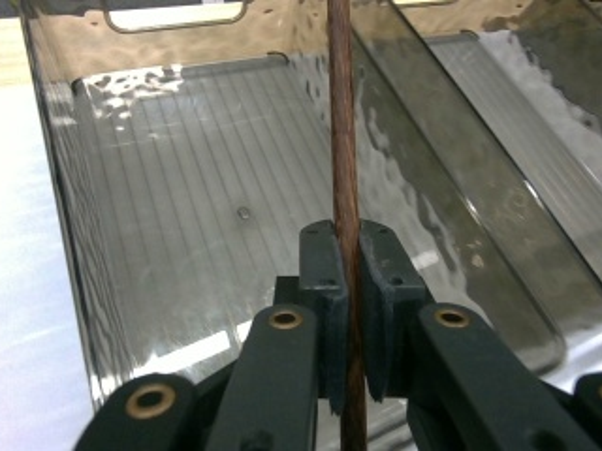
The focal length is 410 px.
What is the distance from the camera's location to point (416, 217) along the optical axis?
207 mm

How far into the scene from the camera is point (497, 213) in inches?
7.96

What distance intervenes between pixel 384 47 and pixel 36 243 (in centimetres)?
22.5

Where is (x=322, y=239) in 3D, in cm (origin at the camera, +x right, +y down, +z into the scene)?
(0.5, 0.3, 10.0)

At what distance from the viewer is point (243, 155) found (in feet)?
0.841

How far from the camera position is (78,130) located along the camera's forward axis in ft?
0.785

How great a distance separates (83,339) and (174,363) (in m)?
0.078

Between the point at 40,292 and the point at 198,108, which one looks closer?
the point at 40,292

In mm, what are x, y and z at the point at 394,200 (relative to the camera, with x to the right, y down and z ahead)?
(51, -14, 222)

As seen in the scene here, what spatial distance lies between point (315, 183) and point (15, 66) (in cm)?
20.3

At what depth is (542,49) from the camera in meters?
0.312

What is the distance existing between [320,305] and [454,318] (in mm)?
24

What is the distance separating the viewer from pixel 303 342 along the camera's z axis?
0.215 ft

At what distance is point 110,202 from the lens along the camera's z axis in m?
0.226

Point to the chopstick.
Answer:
(343, 141)

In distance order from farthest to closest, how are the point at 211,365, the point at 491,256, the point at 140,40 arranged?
1. the point at 140,40
2. the point at 211,365
3. the point at 491,256

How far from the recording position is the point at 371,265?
85 mm

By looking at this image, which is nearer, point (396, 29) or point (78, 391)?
point (78, 391)
